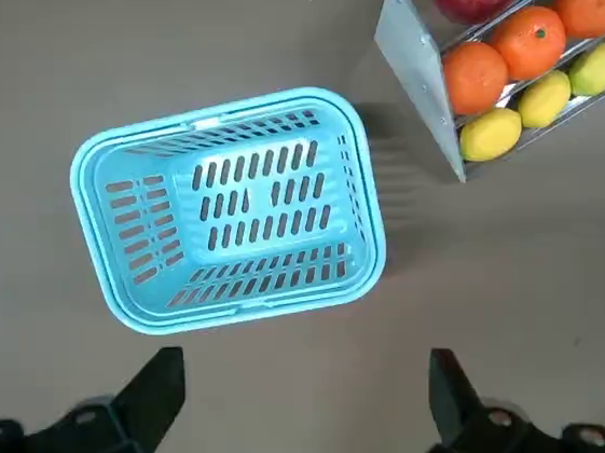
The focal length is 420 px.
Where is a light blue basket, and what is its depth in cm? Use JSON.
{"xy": [230, 213], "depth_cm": 62.9}
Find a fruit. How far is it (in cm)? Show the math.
Location: (530, 38)
Opposite edges: (503, 57), (562, 24)
Apparent size = √((562 − 503)² + (57 − 24)²) = 68 px
True size ≈ 6.7 cm
Distance from the camera = focal length × true size / apparent size = 420 × 6.7 / 68 = 41.4 cm
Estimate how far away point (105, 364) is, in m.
0.682
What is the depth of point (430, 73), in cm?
41.9
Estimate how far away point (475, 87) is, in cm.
42.8
